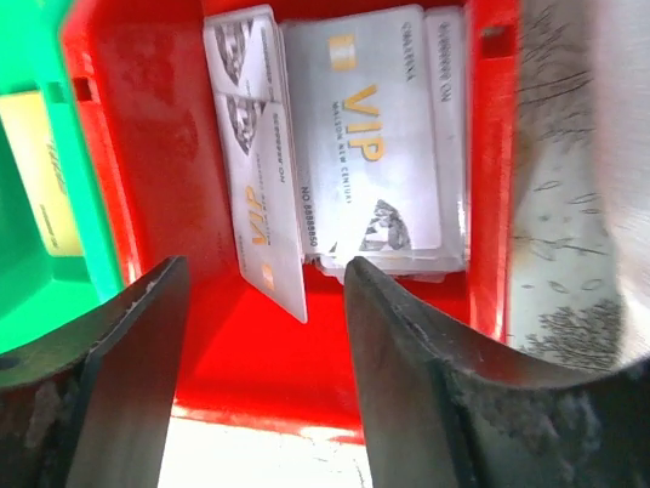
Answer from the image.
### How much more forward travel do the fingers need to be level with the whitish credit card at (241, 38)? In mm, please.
approx. 82 mm

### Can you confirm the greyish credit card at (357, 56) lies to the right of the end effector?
yes

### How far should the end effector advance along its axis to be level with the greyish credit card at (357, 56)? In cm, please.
approx. 7.0 cm

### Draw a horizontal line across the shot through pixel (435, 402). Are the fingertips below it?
no

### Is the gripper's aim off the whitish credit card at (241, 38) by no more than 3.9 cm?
yes

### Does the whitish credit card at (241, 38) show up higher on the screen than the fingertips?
yes

